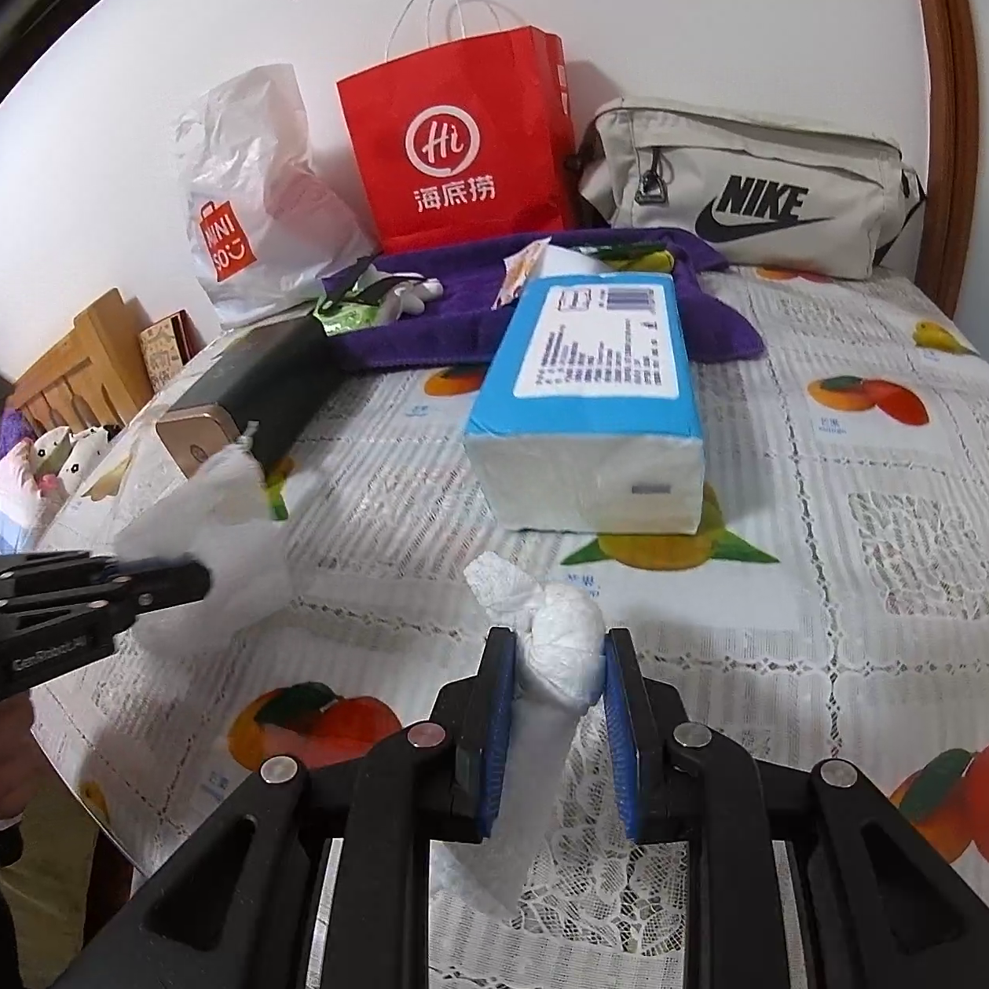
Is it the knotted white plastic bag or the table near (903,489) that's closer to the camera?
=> The knotted white plastic bag, I think.
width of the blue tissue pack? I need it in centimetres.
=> Around 8.7 centimetres across.
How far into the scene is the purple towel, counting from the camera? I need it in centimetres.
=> About 40.0 centimetres from the camera.
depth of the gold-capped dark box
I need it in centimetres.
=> I'd estimate 24.5 centimetres.
